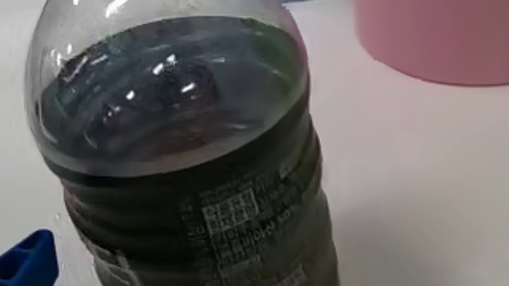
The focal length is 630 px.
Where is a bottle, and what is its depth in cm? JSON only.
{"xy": [174, 112], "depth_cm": 13.1}
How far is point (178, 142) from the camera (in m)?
0.131
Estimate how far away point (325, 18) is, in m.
0.430
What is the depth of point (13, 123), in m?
0.371
